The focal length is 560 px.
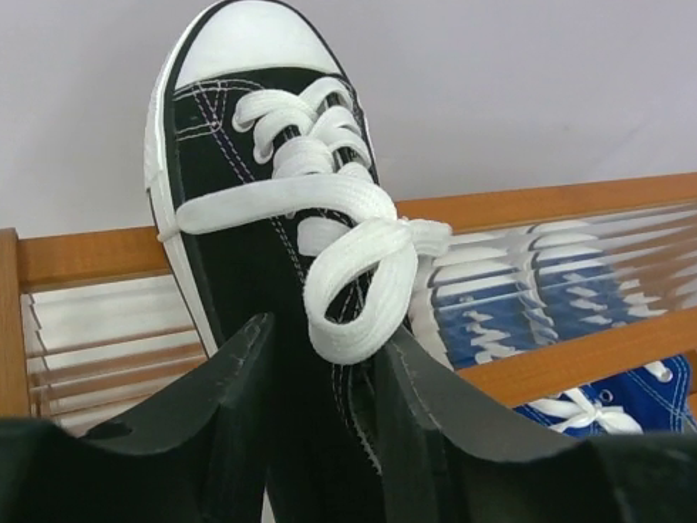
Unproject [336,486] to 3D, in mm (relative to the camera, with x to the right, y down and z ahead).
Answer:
(-3, 56, 139)

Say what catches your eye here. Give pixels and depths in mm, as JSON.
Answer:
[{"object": "black sneaker", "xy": [262, 184], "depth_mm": 153}]

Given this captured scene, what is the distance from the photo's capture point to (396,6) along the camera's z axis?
12.56 inches

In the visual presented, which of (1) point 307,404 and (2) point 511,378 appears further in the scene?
(2) point 511,378

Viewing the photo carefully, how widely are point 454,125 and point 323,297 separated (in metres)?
0.335

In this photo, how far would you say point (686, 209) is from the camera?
16.58 inches

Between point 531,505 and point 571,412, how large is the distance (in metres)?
0.304

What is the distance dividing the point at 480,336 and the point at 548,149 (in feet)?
0.700

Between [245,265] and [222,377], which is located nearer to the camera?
[222,377]

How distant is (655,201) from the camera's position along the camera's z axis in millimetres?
342

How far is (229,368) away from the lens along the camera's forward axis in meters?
0.100

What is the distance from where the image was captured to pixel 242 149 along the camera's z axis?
0.606ft

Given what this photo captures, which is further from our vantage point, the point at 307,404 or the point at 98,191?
the point at 98,191

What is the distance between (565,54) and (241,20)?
25.9 centimetres

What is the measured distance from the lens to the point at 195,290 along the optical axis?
16.5 cm

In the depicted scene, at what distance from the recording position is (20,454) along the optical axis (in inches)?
1.27

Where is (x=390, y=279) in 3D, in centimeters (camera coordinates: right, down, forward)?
(0.9, 0.4, 12.6)

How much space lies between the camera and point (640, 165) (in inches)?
21.43
